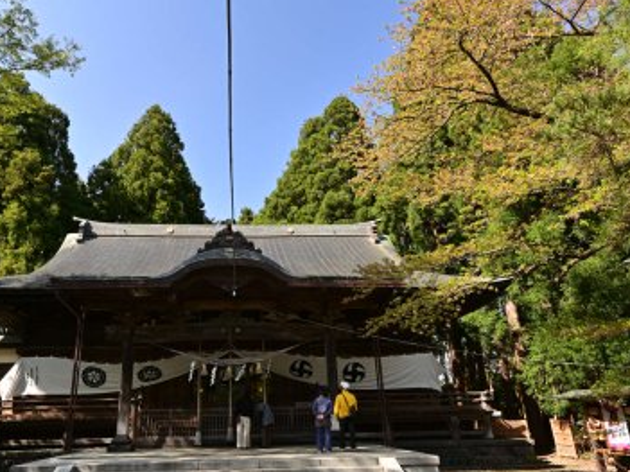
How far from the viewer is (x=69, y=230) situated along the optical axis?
21.5 meters

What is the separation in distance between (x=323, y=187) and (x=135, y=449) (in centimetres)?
1861

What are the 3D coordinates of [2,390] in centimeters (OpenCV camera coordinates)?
(-827, 408, 1150)

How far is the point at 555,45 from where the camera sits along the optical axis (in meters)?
11.6

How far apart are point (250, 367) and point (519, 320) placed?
1011cm

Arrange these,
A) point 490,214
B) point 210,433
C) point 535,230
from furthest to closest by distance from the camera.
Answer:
point 535,230
point 210,433
point 490,214

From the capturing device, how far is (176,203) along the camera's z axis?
89.4 ft

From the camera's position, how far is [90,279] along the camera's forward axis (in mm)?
9949

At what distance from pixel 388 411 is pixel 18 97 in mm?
10336

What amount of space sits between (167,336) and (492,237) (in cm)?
717

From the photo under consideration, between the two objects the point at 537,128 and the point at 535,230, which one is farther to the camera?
the point at 535,230

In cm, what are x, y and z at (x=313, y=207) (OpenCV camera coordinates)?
(-25, -146, 2612)

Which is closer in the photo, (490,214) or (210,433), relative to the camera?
(490,214)

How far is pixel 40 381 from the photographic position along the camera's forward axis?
455 inches

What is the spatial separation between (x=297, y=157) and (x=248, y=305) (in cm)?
1878

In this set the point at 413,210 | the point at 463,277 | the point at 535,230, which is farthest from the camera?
the point at 413,210

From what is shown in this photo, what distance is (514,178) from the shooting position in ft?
26.6

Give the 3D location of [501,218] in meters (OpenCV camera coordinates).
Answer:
(5.64, -0.48, 15.84)

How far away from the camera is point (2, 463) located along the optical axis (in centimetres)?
996

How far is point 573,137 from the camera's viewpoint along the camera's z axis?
6.65m

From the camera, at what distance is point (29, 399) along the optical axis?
1151 cm

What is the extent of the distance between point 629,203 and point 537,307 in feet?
34.2

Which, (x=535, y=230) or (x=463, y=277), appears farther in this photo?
(x=535, y=230)
